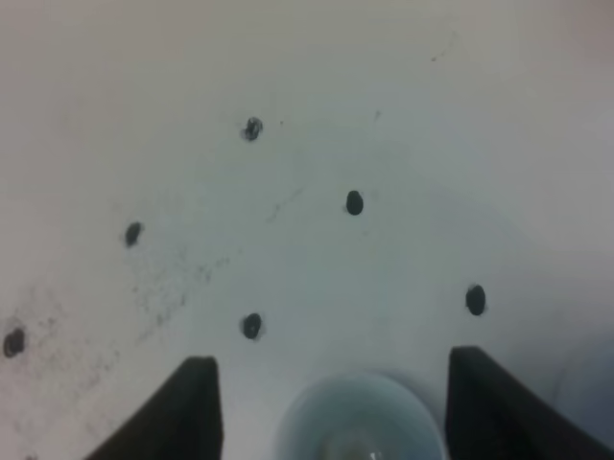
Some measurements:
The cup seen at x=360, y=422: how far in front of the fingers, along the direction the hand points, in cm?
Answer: Approximately 8 cm
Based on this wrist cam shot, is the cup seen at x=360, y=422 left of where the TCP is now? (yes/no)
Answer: No
